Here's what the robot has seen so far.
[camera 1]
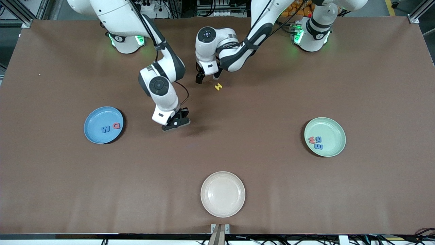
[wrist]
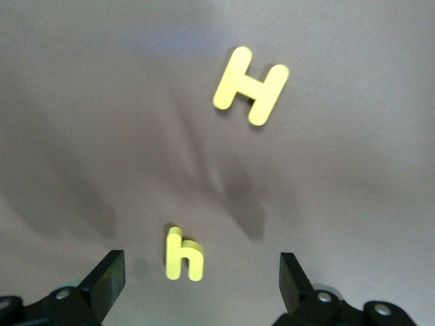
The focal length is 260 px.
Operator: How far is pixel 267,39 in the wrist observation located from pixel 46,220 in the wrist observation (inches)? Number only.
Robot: 6.8
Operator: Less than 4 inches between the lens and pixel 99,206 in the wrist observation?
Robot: No
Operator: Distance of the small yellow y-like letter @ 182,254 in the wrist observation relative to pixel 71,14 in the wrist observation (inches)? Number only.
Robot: 5.6
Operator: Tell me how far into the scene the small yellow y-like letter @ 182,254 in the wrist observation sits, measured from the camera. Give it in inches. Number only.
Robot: 6.3
